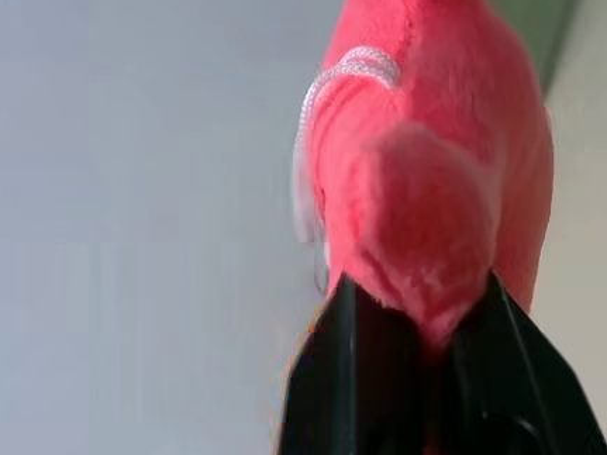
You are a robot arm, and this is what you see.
In this photo, does pixel [430, 93] lie less than 4 cm from the point the shot was taken from? -> no
which is nearer, pixel [426, 0] or pixel [462, 199] -> Pixel [462, 199] is closer.
What's the depth to pixel [455, 99]? -> About 9.5 cm from the camera.
Depth of pixel [407, 66] from the viewer? -> About 10.0 cm.
